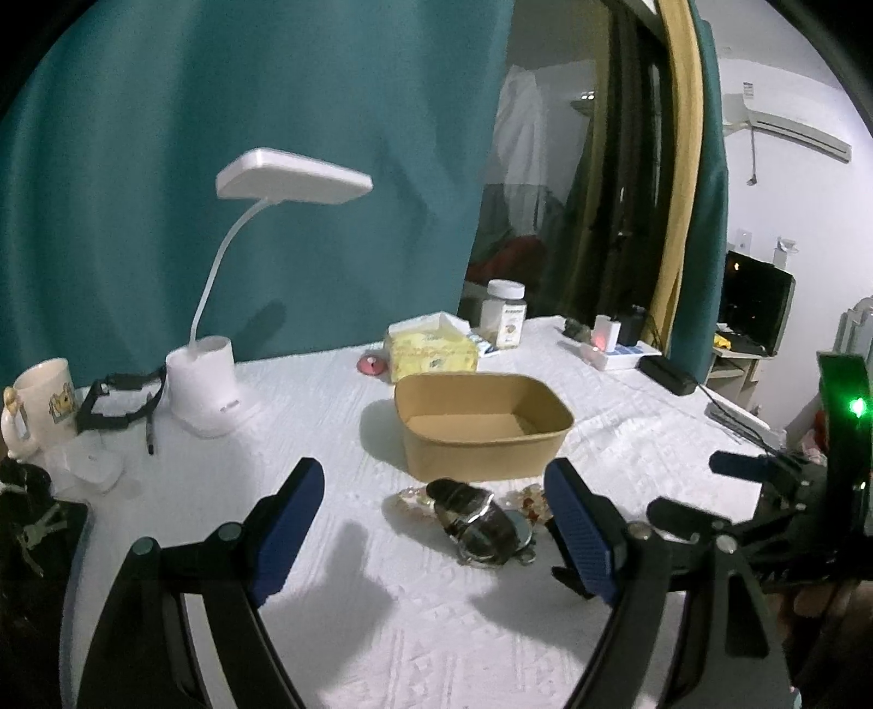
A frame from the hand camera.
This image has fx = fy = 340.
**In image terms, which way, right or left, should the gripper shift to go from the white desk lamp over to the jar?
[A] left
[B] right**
B

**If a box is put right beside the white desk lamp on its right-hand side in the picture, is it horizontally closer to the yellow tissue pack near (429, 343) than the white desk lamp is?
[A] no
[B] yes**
B

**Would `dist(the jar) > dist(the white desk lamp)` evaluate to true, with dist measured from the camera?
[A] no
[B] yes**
B

